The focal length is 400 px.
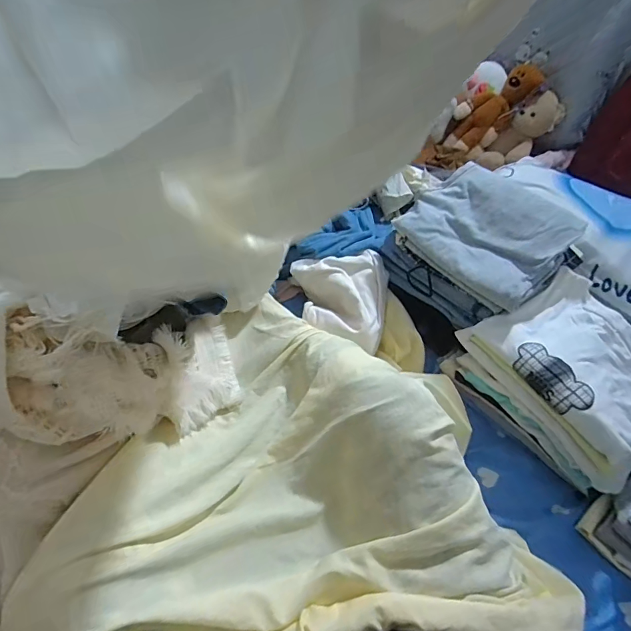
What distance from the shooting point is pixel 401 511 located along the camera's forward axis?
46.0cm

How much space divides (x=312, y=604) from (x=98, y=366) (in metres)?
0.368

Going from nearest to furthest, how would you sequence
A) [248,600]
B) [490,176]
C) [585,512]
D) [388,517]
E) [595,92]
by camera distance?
[248,600] < [388,517] < [585,512] < [490,176] < [595,92]

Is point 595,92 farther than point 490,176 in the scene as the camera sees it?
Yes

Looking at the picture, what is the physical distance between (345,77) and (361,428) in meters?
0.412

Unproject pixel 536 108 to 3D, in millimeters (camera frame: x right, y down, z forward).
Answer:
(635, -592, 1149)

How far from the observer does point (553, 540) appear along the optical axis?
58.3 centimetres

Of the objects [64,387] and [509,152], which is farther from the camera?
[509,152]

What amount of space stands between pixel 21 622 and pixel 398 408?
1.362 ft

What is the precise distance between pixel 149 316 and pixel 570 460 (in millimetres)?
660

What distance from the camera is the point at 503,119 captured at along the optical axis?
46.68 inches

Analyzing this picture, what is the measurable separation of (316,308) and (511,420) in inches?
14.84

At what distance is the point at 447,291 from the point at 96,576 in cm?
61.5

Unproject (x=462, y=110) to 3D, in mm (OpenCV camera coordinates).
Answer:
(451, -625, 1227)

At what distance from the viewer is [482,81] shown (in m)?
1.195

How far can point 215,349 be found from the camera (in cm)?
65.6

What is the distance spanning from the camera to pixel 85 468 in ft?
1.584

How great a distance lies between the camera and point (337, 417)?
1.788ft

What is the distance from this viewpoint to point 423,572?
428 mm

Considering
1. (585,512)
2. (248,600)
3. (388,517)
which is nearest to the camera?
(248,600)

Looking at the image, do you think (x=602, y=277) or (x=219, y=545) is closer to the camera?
(x=219, y=545)

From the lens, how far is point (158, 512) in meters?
0.451

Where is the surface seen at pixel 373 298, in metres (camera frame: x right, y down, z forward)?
(0.106, -0.031, 0.737)
